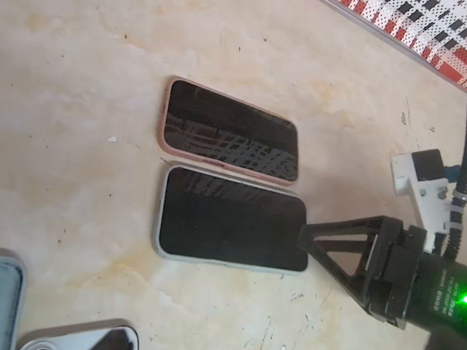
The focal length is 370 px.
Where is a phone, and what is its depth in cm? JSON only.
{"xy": [218, 131], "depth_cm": 35.5}
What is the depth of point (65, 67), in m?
0.30
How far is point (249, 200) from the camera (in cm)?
34.5
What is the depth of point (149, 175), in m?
0.31
